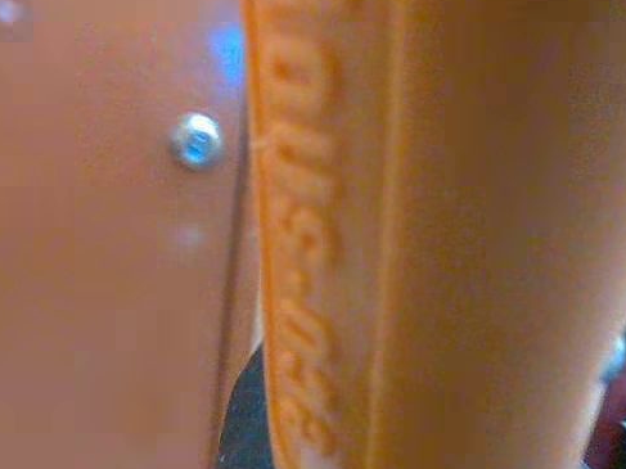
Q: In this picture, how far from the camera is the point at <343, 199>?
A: Its depth is about 50 millimeters.
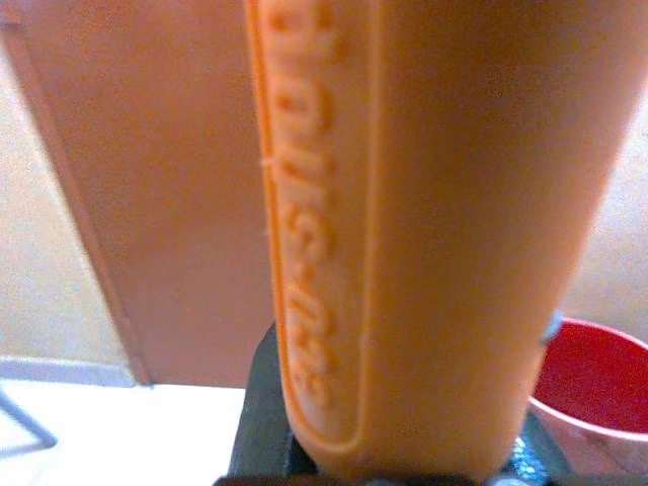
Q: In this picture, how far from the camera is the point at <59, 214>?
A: Its depth is about 854 millimeters.
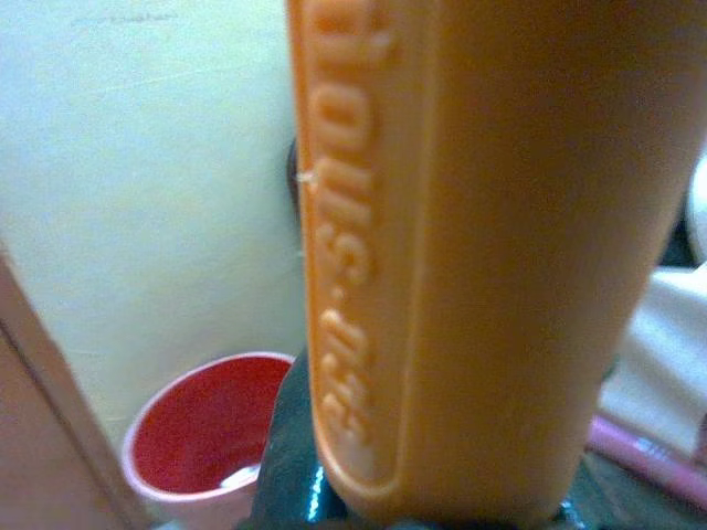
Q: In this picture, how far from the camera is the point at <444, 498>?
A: Its depth is about 64 millimeters.
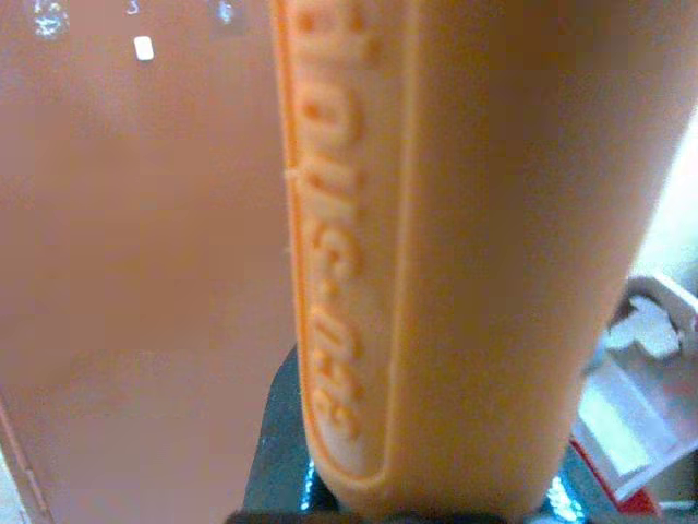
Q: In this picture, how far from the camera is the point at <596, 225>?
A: Its depth is about 50 millimeters.
